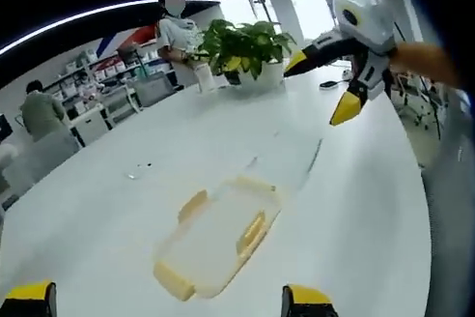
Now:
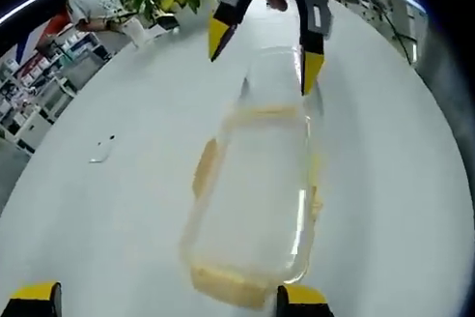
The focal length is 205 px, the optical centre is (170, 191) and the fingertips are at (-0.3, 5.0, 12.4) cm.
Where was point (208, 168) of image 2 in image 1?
[195, 208]
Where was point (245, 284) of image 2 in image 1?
[192, 287]
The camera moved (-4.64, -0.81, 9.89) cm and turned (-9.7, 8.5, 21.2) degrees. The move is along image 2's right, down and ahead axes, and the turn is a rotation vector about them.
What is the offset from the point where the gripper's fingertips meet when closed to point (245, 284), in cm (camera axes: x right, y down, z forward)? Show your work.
Same point in image 1: (192, 287)
Lens distortion: too large to triangulate
Estimated depth ≈ 13.8 cm
Right of the camera ≈ 5.8 cm
Down from the camera ≈ 7.1 cm
From the fingertips = (right, down, depth) - fingertips = (5.8, 7.1, 13.8) - (-0.3, 5.0, 12.4) = (6.1, 2.1, 1.4) cm
Is that point where the fingertips would close? no
